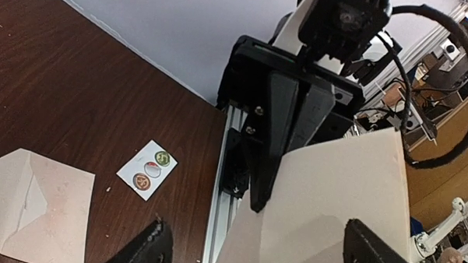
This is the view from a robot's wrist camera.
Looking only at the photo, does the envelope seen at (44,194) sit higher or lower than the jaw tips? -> higher
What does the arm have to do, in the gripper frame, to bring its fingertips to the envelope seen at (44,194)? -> 11.6 in to the left; 5.7 in down; 4.8 in forward
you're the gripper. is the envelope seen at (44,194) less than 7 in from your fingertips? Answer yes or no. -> no
